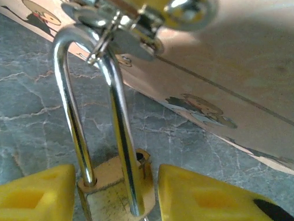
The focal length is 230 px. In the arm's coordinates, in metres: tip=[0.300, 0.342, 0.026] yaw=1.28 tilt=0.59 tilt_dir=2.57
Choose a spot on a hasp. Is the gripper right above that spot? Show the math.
Hasp: pixel (110, 21)
Going straight down, the gripper lands at: (117, 175)
Error right in the image ≈ -0.012 m
Error up in the image ≈ 0.043 m
Image right, in the arm's axes = (cos(yaw), sin(yaw)) = (cos(1.28), sin(1.28)) = (0.287, 0.958)
Image up, in the arm's axes = (-sin(yaw), cos(yaw)) = (-0.958, 0.287)
Move = error right * image right + error up * image up = -0.012 * (0.287, 0.958) + 0.043 * (-0.958, 0.287) = (-0.045, 0.001) m
Target = tip + move = (0.300, 0.342) + (-0.045, 0.001) = (0.255, 0.343) m
Distance to move = sqrt((-0.045)^2 + 0.001^2) = 0.045 m
Lined up (within 0.02 m)? 0.045 >= 0.02, so no
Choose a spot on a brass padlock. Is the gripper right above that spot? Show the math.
Brass padlock: pixel (113, 199)
Going straight down, the gripper lands at: (117, 175)
Error right in the image ≈ -0.004 m
Error up in the image ≈ -0.004 m
Image right, in the arm's axes = (cos(yaw), sin(yaw)) = (cos(1.28), sin(1.28)) = (0.287, 0.958)
Image up, in the arm's axes = (-sin(yaw), cos(yaw)) = (-0.958, 0.287)
Move = error right * image right + error up * image up = -0.004 * (0.287, 0.958) + (-0.004) * (-0.958, 0.287) = (0.003, -0.005) m
Target = tip + move = (0.300, 0.342) + (0.003, -0.005) = (0.303, 0.337) m
Distance to move = sqrt(0.003^2 + (-0.005)^2) = 0.006 m
Lined up (within 0.02 m)? 0.006 < 0.02, so yes
